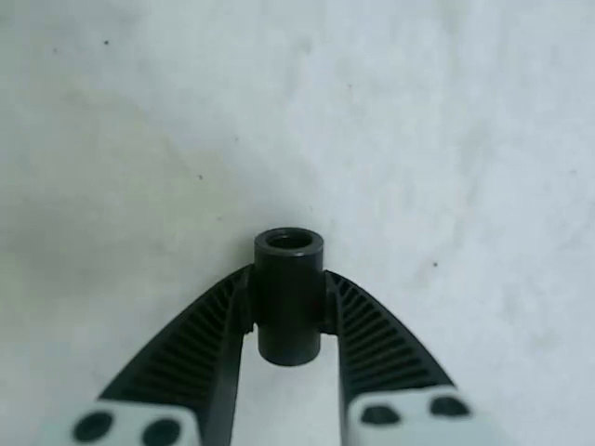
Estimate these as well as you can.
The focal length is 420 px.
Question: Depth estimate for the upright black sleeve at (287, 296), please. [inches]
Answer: 5 inches

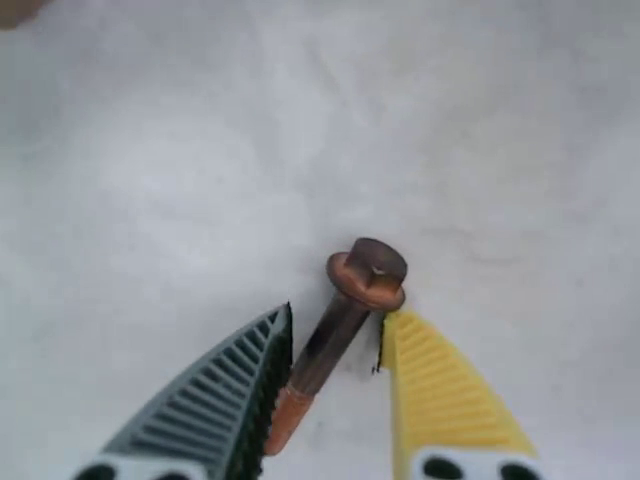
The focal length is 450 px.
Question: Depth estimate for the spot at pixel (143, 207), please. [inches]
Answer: 5 inches

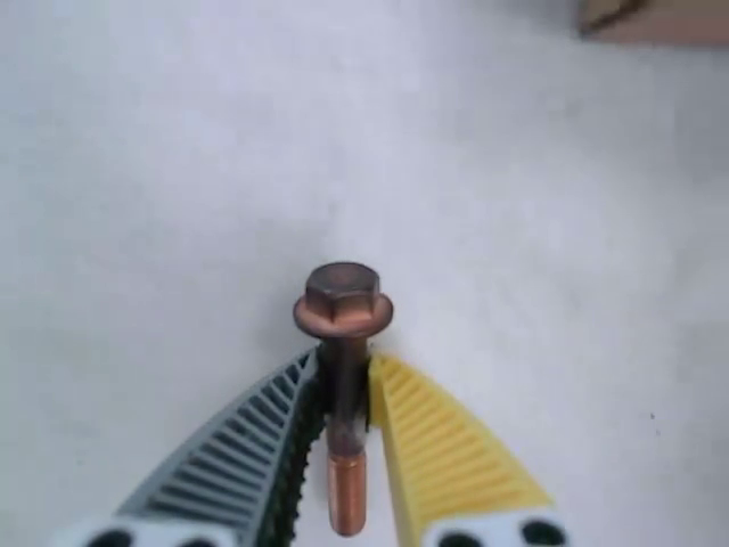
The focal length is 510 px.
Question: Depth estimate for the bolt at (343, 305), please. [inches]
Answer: 4 inches

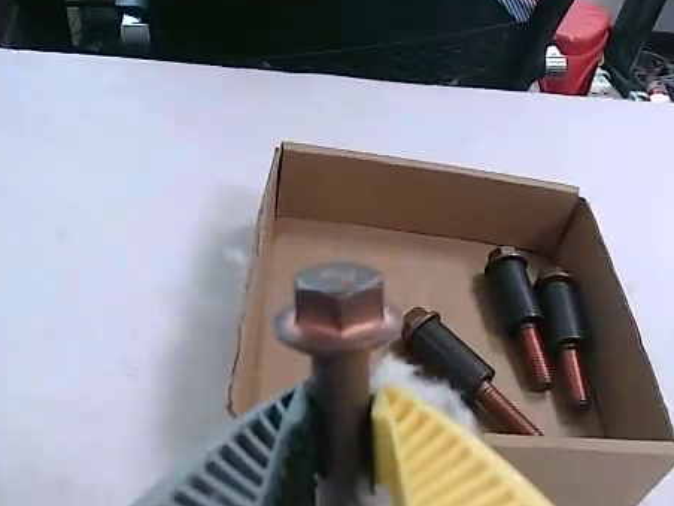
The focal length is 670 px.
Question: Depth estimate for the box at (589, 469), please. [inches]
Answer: 9 inches

